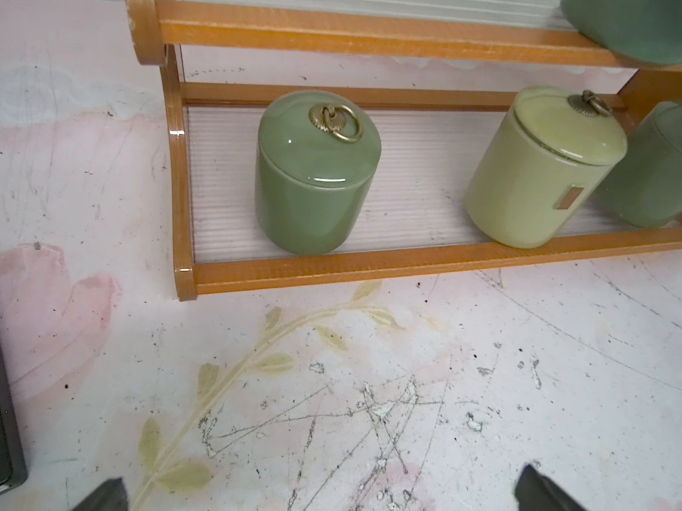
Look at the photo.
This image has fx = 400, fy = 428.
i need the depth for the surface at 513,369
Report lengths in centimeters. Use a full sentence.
In this image, the depth of the surface at 513,369 is roughly 29.8 centimeters.
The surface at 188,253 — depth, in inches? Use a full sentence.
The depth of the surface at 188,253 is 9.6 inches.
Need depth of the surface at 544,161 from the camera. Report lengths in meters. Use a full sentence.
In camera coordinates, the surface at 544,161 has a depth of 0.270 meters.
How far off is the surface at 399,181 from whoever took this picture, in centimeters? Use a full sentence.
In this image, the depth of the surface at 399,181 is roughly 36.5 centimeters.
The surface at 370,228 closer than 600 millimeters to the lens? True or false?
True.
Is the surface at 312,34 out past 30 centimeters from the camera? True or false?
False.
